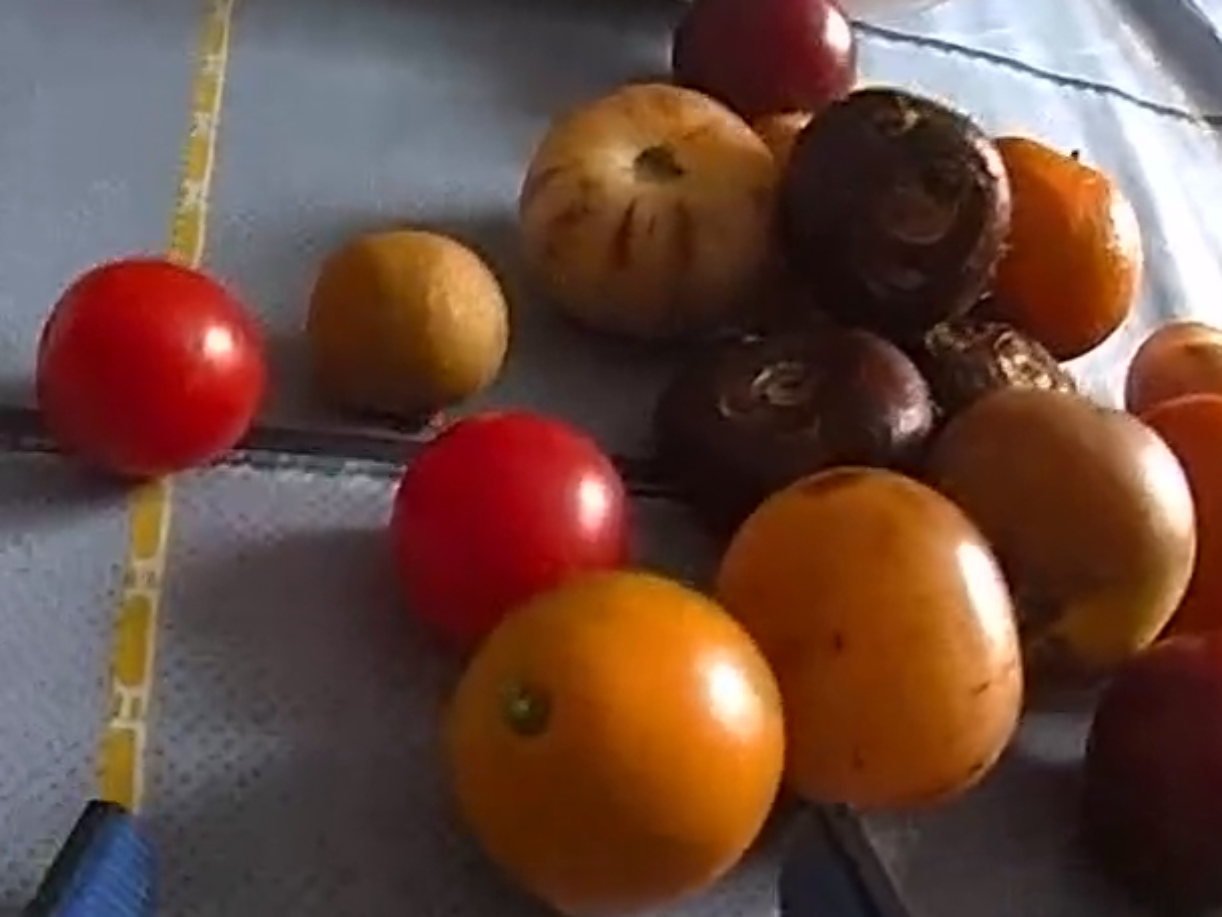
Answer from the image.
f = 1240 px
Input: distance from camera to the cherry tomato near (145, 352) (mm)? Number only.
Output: 154
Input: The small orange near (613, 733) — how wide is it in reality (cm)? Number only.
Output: 3.5
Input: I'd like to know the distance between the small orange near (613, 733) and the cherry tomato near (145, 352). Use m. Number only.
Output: 0.078
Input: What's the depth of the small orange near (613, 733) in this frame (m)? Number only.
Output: 0.120
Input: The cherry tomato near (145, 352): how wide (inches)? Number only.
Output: 1.2
